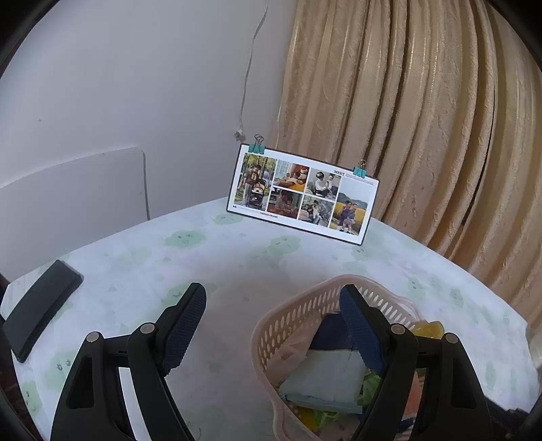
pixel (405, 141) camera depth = 63.9 cm
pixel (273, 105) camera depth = 96.3 cm
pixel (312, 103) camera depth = 89.6 cm
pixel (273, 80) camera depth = 87.4 cm
